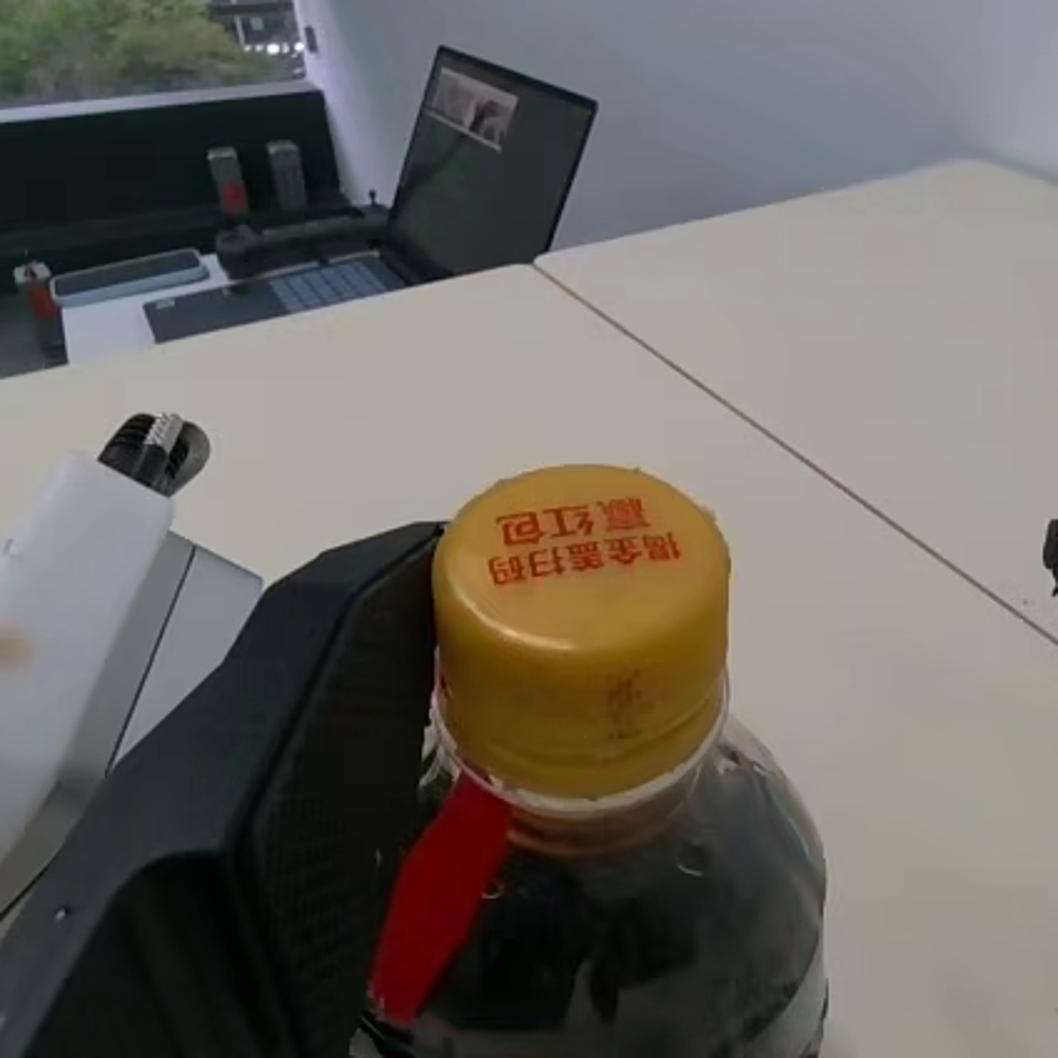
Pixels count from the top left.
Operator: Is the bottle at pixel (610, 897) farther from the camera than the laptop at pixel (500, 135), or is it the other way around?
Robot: the laptop
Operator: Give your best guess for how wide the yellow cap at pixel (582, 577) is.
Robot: roughly 2.5 centimeters
